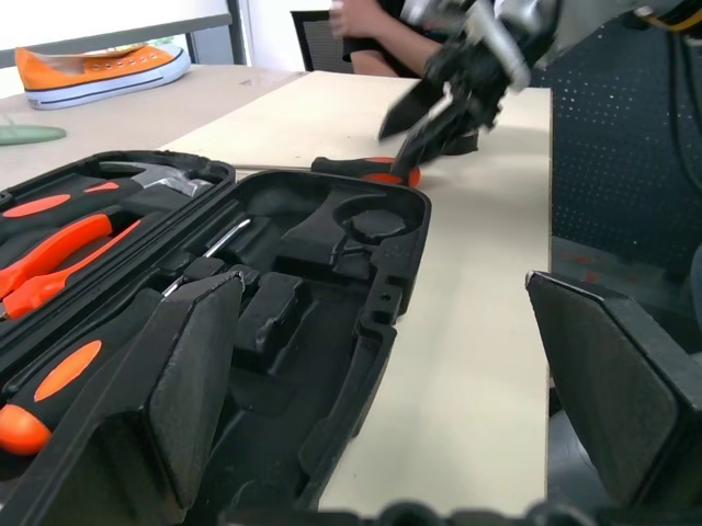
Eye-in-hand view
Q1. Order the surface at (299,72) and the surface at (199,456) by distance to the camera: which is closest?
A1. surface at (199,456)

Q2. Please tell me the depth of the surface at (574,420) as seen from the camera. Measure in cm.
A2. 8.2

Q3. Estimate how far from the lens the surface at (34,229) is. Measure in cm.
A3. 25.2

